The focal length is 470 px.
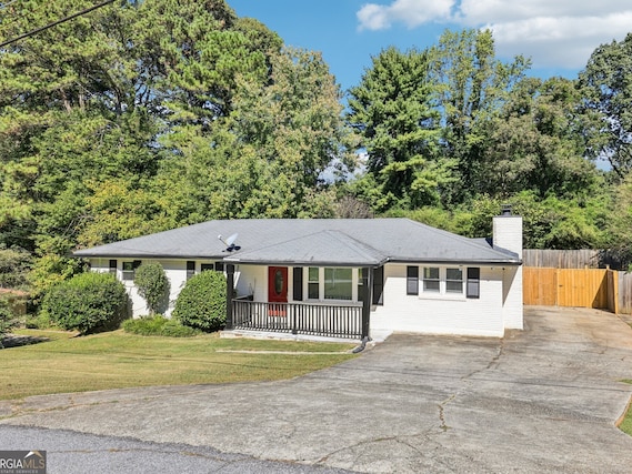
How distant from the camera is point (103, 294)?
719 inches

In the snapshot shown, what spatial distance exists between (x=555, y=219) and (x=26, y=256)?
2740 centimetres

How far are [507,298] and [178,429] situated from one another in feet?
43.2

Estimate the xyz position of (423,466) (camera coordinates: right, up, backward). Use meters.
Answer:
(1.19, -2.53, -5.16)

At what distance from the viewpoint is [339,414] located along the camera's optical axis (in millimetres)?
7176

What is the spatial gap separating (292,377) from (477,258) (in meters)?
7.47

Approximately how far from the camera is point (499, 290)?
14.9 metres

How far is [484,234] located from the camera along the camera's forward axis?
87.1 feet

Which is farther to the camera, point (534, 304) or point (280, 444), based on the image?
point (534, 304)

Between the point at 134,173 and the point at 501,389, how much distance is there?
91.8ft

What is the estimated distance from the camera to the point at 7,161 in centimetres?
2940

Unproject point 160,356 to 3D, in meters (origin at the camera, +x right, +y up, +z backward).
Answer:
(-4.41, -3.41, -13.59)

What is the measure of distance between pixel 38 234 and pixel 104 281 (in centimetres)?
1054

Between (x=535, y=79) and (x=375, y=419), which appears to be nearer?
(x=375, y=419)

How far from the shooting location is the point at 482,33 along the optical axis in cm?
3481

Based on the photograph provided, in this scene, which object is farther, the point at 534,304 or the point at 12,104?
the point at 12,104

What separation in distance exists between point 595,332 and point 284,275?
10814mm

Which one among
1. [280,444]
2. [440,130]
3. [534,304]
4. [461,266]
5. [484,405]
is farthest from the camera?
[440,130]

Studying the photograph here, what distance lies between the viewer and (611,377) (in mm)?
10187

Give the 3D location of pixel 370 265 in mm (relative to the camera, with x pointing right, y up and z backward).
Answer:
(1610, -851, -13885)

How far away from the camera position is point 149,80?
36078mm

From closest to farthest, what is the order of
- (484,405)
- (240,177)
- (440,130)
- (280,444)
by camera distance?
(280,444)
(484,405)
(240,177)
(440,130)
